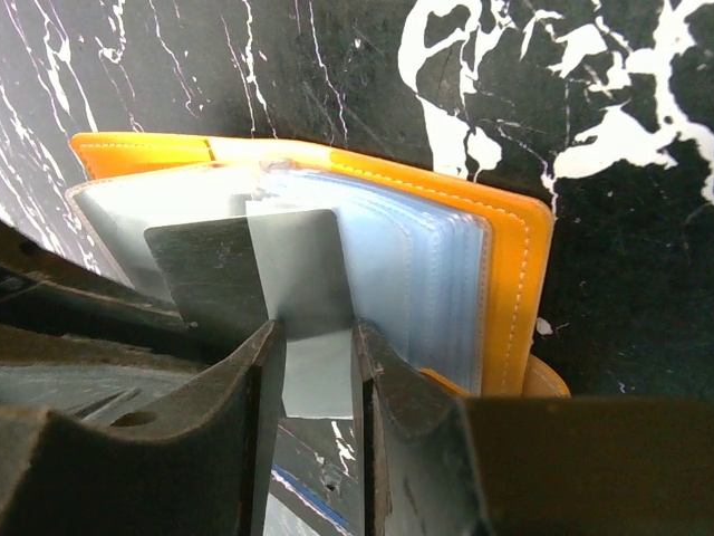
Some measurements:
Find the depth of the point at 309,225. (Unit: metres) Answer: 0.135 m
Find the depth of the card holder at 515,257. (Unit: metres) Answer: 0.101 m
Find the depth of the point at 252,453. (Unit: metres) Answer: 0.095 m
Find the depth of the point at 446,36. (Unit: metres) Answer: 0.091 m
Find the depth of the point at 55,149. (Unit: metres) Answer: 0.284 m
